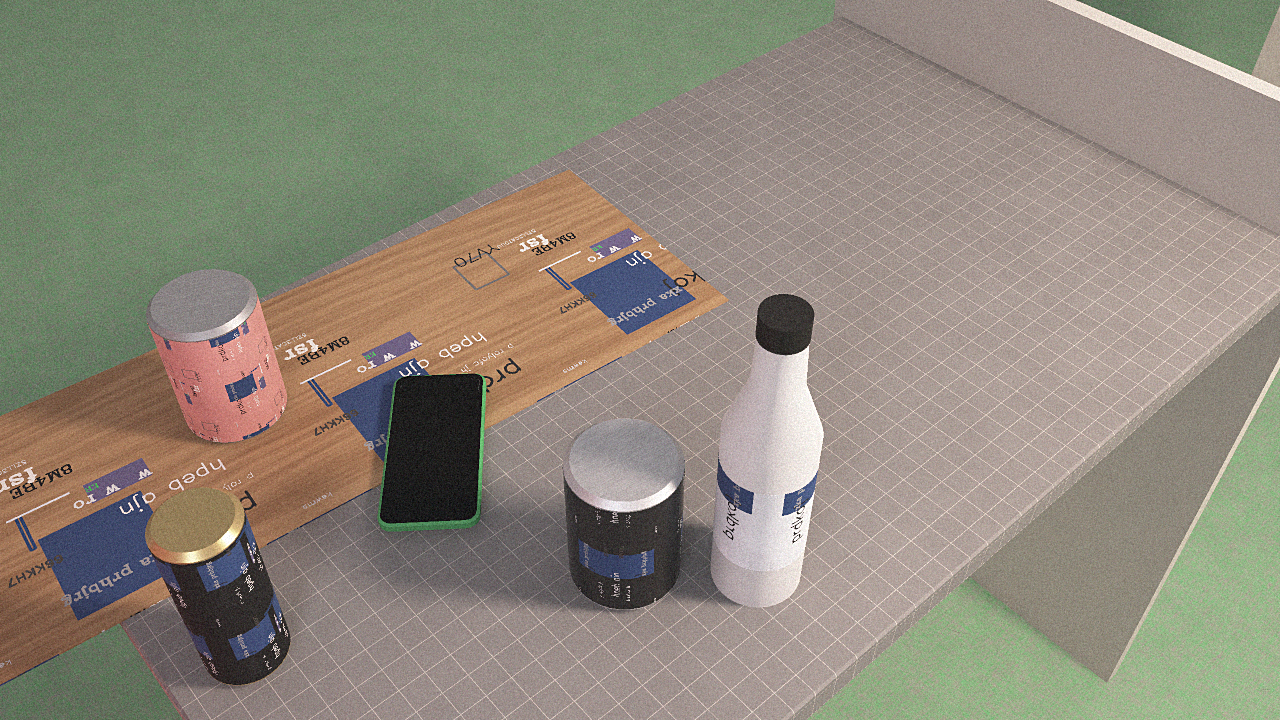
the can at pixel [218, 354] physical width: 7 cm
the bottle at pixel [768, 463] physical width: 6 cm
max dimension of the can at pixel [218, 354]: 13 cm
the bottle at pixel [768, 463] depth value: 67 cm
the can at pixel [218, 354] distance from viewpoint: 81 cm
